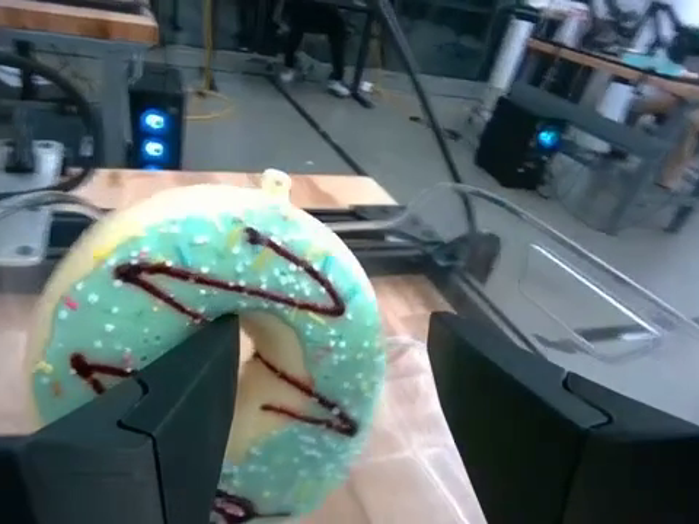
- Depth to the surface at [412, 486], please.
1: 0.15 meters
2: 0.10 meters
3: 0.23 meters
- 3
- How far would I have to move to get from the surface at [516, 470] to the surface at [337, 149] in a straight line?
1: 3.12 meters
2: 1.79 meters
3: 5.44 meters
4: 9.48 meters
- 1
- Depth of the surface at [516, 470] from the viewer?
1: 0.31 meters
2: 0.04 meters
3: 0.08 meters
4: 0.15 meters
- 3
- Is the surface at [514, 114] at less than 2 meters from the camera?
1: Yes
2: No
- 2
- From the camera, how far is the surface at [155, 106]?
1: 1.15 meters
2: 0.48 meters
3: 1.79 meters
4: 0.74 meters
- 3
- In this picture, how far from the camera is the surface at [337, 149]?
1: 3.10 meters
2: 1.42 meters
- 1
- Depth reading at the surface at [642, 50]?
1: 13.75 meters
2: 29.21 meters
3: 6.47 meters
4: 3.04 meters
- 4
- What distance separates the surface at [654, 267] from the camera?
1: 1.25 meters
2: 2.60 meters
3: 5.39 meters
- 2
